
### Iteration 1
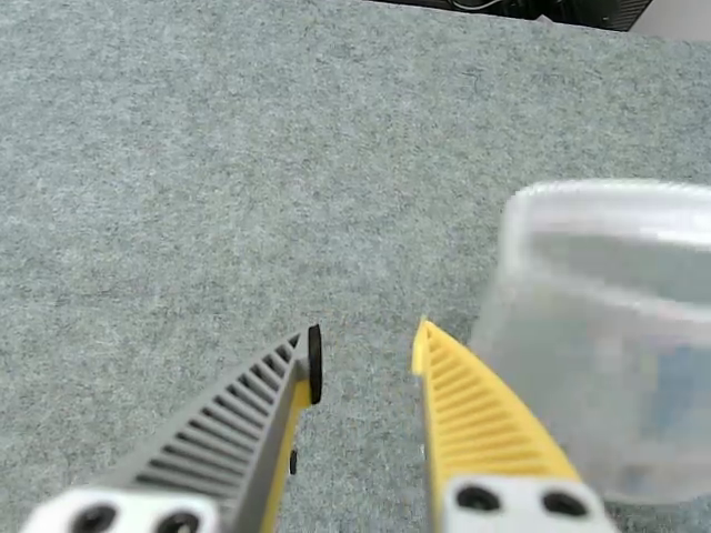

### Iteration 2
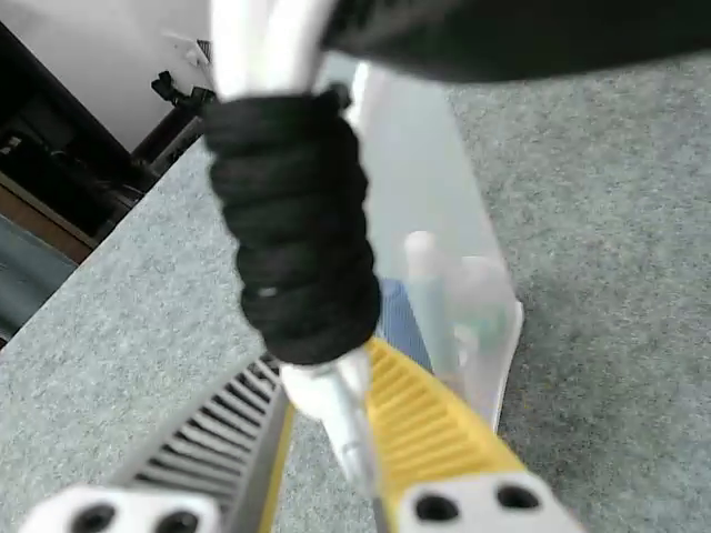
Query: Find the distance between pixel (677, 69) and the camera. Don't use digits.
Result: Three hundred sixty-one millimetres
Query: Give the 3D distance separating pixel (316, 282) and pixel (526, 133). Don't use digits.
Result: Three hundred forty-four millimetres
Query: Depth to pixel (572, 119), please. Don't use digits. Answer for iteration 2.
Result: Three hundred seventy-one millimetres
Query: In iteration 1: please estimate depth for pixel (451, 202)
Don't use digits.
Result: Three hundred seventy-four millimetres
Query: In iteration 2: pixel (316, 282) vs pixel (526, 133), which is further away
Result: Pixel (526, 133)
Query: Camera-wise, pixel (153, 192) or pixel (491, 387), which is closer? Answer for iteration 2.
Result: Pixel (491, 387)
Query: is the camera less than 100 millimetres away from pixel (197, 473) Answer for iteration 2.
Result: Yes
